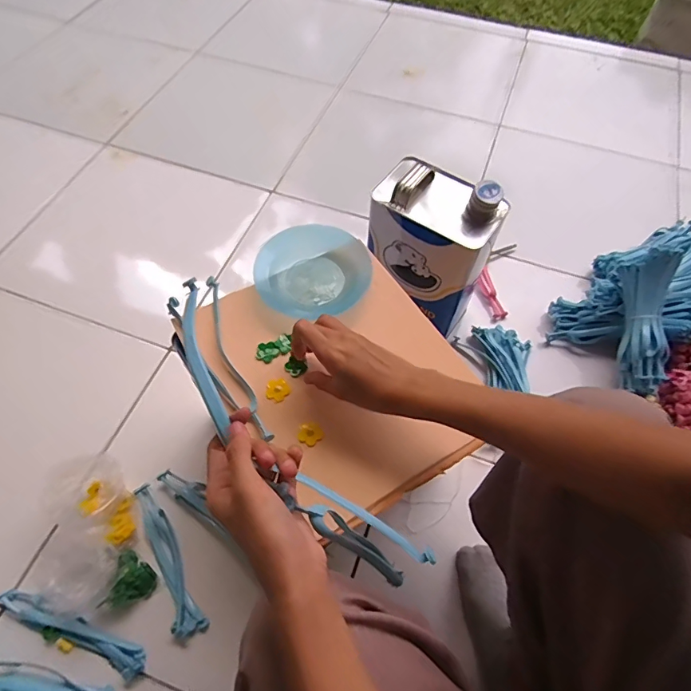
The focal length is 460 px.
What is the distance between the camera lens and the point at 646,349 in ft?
2.198

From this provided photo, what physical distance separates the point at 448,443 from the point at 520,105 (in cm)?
118.0

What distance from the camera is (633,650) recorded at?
1.099 feet

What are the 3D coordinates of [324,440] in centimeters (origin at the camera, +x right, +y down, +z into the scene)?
(-2.0, 9.0, 44.1)

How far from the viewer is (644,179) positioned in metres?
0.934

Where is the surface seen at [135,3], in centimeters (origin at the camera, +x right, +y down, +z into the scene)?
(-54.7, -89.0, 120.3)

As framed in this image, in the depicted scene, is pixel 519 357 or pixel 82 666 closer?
pixel 82 666

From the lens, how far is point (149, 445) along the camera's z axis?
26.92 inches

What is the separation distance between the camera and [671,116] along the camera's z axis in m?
1.185

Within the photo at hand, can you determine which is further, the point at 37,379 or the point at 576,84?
the point at 576,84

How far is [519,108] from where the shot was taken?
1.264m

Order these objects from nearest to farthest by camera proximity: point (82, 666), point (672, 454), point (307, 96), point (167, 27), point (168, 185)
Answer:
point (672, 454), point (82, 666), point (168, 185), point (307, 96), point (167, 27)

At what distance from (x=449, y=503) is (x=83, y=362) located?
65.0cm

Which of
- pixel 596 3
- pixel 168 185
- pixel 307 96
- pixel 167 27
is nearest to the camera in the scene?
pixel 168 185

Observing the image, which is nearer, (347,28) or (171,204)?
(171,204)

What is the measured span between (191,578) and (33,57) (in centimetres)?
135.5

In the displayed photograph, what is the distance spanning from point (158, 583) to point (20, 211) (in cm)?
75.1

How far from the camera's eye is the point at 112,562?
1.810ft

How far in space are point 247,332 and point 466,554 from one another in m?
0.408

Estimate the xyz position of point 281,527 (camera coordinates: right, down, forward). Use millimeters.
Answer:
(-40, 114, 290)

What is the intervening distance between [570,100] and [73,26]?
1331mm

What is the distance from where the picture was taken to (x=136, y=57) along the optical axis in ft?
3.725

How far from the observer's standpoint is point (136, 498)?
64.2 cm
